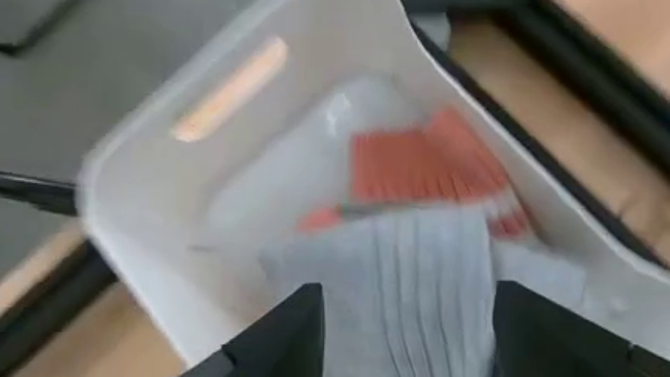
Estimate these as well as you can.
Would you say pixel x=459, y=132 or pixel x=255, y=371 is farther from the camera?
Answer: Pixel x=459, y=132 is further.
Guess how far pixel x=162, y=39 is from the lens. (in cm)
Answer: About 132.7 cm.
how far away is pixel x=645, y=96 from the camera in this shot
(in cm)
Answer: 22.1 cm, roughly.
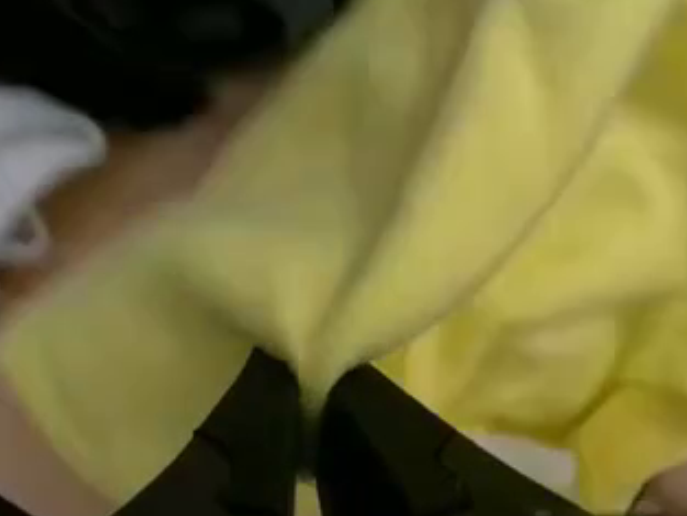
Would you say pixel x=453, y=497 or pixel x=635, y=124 is farther from the camera?
Answer: Pixel x=635, y=124 is further.
Guess how far pixel x=332, y=174 is from the lens. (in cm)
Answer: About 11.9 cm.
how far away is pixel x=321, y=398 from the camera in this shot
(in cm)
Answer: 8.9 cm, roughly.
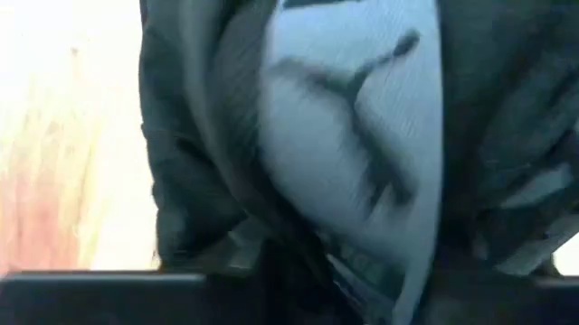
Would you say pixel x=32, y=193 or pixel x=446, y=195 is farther from the camera?
Answer: Pixel x=32, y=193 is further.
Guess how far pixel x=51, y=125 is from the lens. (in cm)
Answer: About 10.1 cm.
how far away is pixel x=346, y=309 from the camera in this shot
(in cm)
Answer: 8.1 cm, roughly.
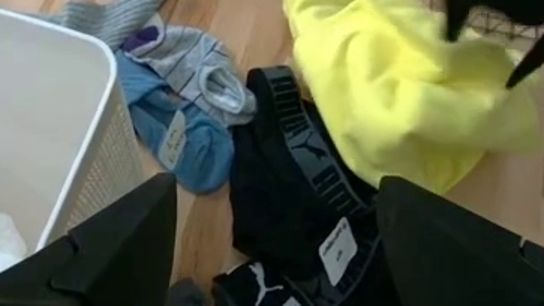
Would you say pixel x=230, y=146 or pixel x=87, y=278 is farther from the camera?
Answer: Pixel x=230, y=146 is further.
Guess how far pixel x=298, y=231 is from the lens. (in cm)
Answer: About 41.7 cm.
how far away is pixel x=264, y=299 from the camera in this shot
(in cm)
Answer: 39.1 cm, roughly.
